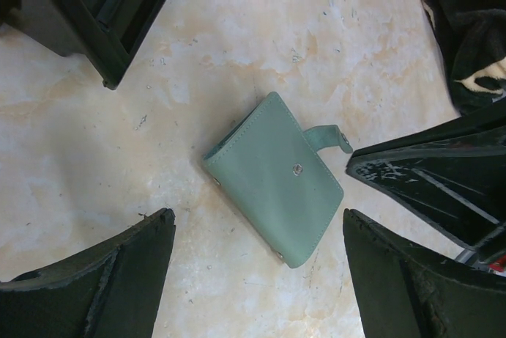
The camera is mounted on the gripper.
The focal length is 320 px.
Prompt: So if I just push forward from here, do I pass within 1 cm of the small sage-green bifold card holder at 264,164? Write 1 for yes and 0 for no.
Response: 0

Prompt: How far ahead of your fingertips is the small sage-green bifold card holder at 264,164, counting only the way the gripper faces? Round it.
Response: 6 cm

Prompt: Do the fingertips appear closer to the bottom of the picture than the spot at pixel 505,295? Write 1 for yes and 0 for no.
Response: 0

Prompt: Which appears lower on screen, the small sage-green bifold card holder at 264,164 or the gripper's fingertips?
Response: the gripper's fingertips

